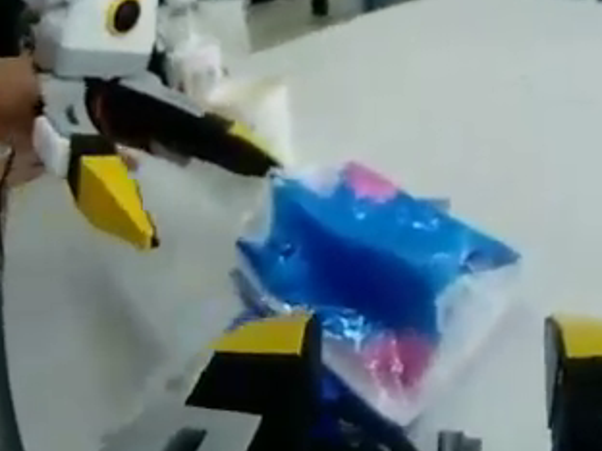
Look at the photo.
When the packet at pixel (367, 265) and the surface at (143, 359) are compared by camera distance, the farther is the surface at (143, 359).
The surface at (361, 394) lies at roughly 7 inches from the camera.
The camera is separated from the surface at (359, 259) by 7 inches.
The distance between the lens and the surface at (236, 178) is 15 inches.
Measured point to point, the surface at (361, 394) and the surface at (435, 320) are 2 inches apart.
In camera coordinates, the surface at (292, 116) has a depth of 18 inches.
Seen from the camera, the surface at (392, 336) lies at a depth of 7 inches.
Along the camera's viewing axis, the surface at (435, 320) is 6 inches out.
